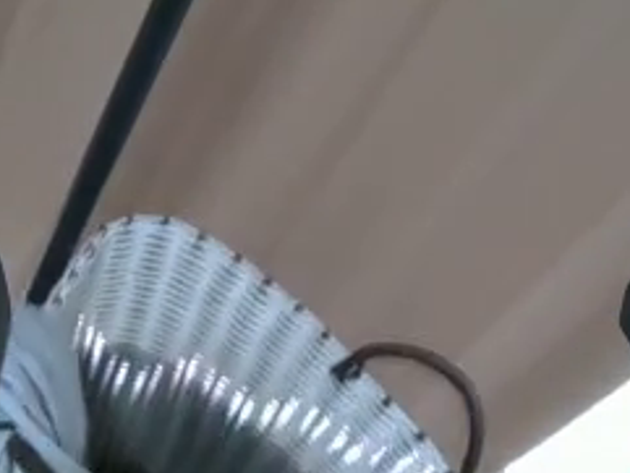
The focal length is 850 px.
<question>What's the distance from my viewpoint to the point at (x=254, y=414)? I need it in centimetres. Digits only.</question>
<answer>76.3</answer>
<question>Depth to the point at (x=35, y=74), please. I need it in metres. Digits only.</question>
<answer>0.892</answer>
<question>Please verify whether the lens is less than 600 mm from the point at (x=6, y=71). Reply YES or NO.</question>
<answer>NO.</answer>
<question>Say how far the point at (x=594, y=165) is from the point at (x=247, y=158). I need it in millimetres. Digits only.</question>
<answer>393</answer>
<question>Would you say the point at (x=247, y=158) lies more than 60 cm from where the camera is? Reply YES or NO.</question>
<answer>YES.</answer>
